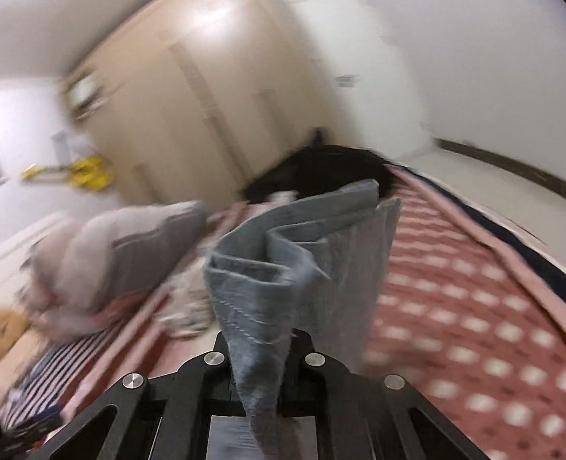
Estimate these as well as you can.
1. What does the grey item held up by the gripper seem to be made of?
It seems to be made of soft woven fabric.
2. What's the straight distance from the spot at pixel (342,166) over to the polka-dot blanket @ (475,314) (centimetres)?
52.1 centimeters
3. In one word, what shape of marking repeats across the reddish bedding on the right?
Dots
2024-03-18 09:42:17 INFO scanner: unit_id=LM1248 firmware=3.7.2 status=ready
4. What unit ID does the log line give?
LM1248
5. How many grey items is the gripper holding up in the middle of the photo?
Just one
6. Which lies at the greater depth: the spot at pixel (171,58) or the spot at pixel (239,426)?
The spot at pixel (171,58)
